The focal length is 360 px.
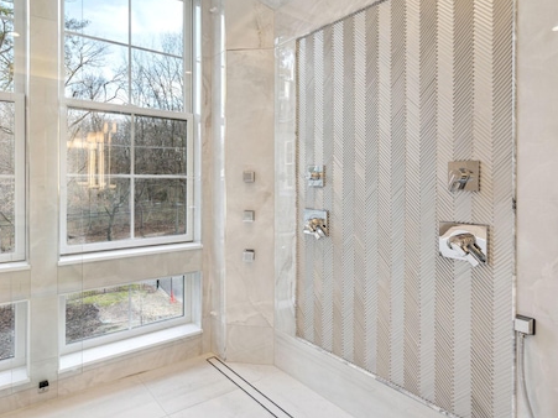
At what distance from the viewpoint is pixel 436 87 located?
5.50 ft

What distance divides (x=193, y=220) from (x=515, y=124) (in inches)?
85.3

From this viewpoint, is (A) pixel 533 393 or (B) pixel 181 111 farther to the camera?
(B) pixel 181 111

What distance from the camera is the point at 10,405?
2.11 metres

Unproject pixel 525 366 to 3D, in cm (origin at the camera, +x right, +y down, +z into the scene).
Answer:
(97, 62, 148)

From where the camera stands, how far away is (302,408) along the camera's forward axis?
224cm

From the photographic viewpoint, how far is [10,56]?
1963 millimetres

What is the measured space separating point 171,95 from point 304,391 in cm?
225

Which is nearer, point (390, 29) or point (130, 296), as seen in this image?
point (390, 29)

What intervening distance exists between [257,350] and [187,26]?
2508mm

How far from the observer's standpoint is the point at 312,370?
2.42m

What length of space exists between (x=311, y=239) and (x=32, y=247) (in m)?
1.69

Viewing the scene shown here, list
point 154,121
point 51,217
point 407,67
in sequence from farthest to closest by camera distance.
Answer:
point 154,121, point 51,217, point 407,67

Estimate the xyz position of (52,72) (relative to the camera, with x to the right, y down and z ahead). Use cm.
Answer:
(-136, -83, 209)

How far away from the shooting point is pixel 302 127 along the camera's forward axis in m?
2.38

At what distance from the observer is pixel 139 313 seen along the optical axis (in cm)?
267

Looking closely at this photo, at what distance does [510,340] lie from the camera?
4.99 ft

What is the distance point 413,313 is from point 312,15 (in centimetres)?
189

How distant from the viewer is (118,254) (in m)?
2.44

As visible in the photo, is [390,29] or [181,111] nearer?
[390,29]

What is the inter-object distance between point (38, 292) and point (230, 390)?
1336 mm

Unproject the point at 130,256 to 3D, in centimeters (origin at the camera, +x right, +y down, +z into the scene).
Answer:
(-102, 32, 248)

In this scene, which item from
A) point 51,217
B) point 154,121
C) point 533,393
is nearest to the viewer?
point 533,393
